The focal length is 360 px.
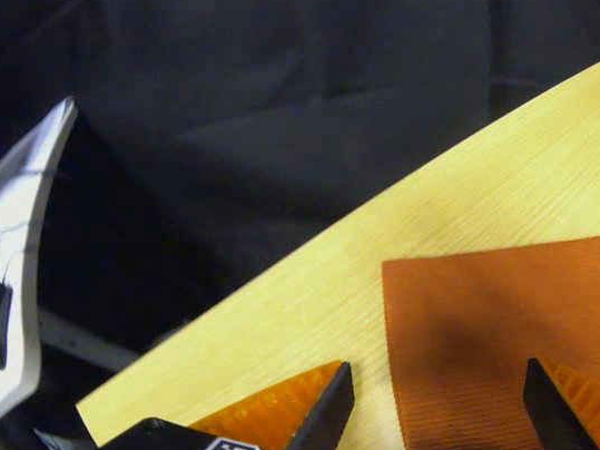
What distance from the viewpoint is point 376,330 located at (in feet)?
0.538

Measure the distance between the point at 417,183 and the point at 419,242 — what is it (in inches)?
1.90

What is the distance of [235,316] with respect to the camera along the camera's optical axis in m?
0.196

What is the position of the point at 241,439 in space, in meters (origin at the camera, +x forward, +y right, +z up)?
(0.089, -0.025, -0.070)

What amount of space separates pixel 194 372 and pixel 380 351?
0.108m

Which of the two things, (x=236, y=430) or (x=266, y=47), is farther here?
(x=266, y=47)

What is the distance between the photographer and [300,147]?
0.630 meters

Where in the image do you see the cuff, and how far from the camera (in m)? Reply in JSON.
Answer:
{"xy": [446, 393], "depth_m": 0.134}

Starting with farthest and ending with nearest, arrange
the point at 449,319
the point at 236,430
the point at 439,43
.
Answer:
the point at 439,43, the point at 449,319, the point at 236,430

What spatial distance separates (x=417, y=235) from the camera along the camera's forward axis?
0.188 meters

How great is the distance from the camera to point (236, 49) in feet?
1.608

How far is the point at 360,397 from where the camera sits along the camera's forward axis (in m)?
0.147

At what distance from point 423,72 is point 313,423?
0.552m

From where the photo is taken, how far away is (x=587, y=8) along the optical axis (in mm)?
292

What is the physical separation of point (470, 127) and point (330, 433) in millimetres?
593

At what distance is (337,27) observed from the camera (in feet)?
1.472

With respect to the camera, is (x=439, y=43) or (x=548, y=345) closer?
(x=548, y=345)

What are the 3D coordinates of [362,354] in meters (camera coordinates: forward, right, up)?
(0.159, 0.026, -0.070)
